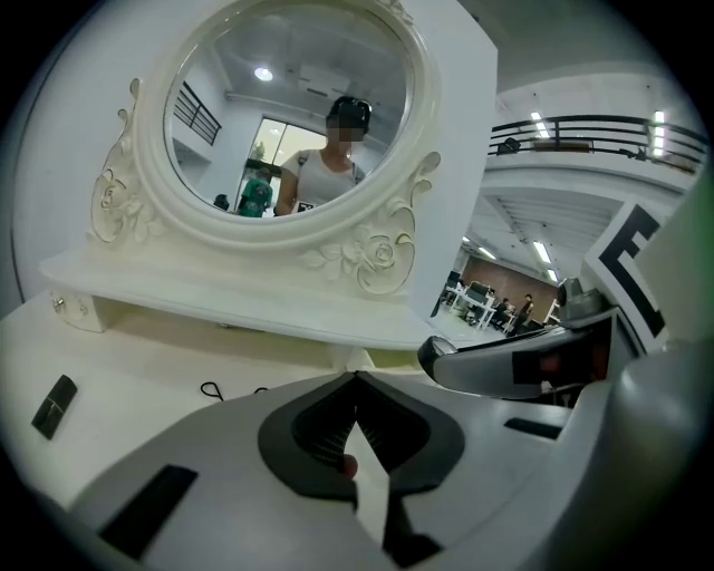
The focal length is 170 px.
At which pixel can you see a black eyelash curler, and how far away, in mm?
(211, 389), 144 mm

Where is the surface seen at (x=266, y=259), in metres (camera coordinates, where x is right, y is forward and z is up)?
(-0.141, 0.250, 0.046)

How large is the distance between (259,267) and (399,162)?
0.959ft

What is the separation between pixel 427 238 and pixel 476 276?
14.612ft

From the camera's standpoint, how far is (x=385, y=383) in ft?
0.30

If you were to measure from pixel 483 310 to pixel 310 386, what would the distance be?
470.3 cm

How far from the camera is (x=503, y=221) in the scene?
8.099ft

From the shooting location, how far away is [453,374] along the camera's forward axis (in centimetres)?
10.2

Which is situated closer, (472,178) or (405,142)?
(405,142)

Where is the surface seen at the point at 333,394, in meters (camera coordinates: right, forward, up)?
(-0.011, 0.077, -0.054)

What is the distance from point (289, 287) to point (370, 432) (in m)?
0.25

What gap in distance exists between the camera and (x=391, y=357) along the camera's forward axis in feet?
0.95

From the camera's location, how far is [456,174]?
331 millimetres

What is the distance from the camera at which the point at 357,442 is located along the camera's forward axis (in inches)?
6.03

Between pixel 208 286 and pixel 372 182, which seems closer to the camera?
pixel 208 286

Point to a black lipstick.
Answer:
[54,406]

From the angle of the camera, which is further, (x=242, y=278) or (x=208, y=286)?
(x=242, y=278)

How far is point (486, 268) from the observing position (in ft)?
11.74

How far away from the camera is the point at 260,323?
0.17m
